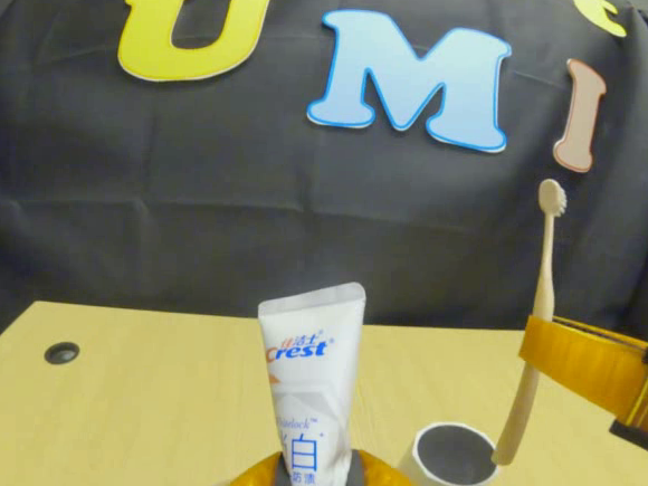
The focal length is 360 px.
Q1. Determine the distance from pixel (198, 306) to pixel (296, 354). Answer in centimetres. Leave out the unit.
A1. 70.8

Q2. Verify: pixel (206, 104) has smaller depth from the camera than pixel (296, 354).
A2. no

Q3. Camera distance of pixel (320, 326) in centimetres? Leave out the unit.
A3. 10.5

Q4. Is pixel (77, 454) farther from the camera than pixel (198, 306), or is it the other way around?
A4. pixel (198, 306)

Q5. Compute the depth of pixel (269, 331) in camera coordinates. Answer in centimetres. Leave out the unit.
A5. 10.8

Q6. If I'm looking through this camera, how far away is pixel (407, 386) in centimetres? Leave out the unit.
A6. 50.3

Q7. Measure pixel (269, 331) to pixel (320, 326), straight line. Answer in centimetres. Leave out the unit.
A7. 1.6

